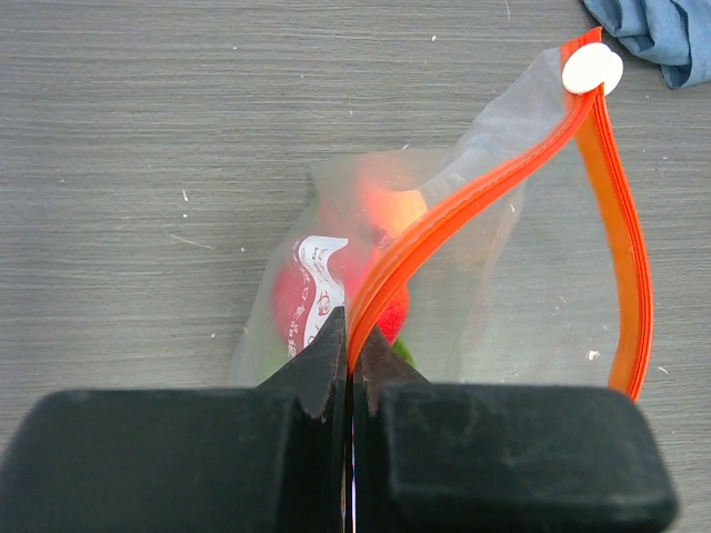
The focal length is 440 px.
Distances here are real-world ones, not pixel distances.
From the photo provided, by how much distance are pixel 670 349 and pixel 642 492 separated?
1.414 feet

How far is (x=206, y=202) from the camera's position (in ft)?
1.187

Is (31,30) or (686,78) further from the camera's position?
(686,78)

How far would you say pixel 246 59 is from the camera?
1.272 ft

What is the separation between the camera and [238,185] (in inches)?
14.43

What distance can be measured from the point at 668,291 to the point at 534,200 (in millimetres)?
143

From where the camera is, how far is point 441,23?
41.2cm

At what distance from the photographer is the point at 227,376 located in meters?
0.339

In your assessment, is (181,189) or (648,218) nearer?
(181,189)

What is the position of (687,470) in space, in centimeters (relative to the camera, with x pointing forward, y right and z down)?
(35.7, 27.4, 16.7)

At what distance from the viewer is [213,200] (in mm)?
363

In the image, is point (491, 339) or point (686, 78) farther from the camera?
point (686, 78)

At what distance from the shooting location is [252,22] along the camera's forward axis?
39.5 centimetres

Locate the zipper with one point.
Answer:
(478, 194)

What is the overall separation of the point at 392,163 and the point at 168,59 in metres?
0.219

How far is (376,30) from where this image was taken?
40.4cm

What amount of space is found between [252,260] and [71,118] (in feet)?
0.648

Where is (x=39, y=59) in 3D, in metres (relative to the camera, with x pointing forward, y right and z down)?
(0.371, -0.273, -0.180)
